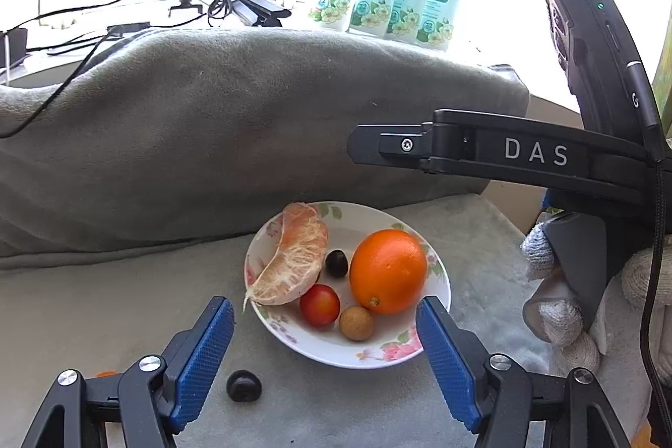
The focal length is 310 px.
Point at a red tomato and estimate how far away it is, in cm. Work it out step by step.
Pixel: (320, 305)
Edges: (305, 322), (337, 293)
Apparent span = √((337 − 305)² + (322 − 293)²) = 43 px
Actual span ≈ 3.3 cm
Depth = focal length × actual span / apparent span = 310 × 3.3 / 43 = 23.8 cm
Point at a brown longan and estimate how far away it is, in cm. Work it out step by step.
Pixel: (357, 323)
Edges: (339, 323), (374, 323)
Apparent span = 374 − 339 = 35 px
Actual span ≈ 2.6 cm
Depth = focal length × actual span / apparent span = 310 × 2.6 / 35 = 23.0 cm
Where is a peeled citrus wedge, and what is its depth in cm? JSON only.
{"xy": [294, 258], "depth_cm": 22.9}
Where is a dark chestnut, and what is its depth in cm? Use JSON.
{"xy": [337, 264], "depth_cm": 27.1}
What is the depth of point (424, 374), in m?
0.22
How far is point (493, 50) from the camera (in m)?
1.17
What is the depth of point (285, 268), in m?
0.23
